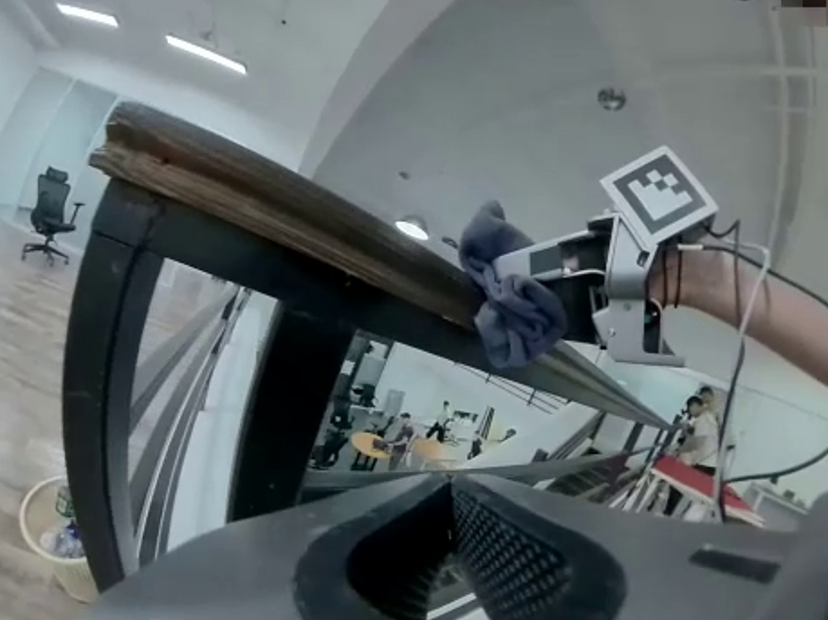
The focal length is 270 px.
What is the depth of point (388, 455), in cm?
608.4
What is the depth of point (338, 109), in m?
1.66
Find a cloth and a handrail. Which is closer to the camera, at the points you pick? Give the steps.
Cloth: pixel (507, 303), depth ≈ 23.3 cm
Handrail: pixel (278, 209), depth ≈ 14.7 cm
Depths: 14.7 < 23.3
Answer: handrail
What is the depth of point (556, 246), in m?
0.22
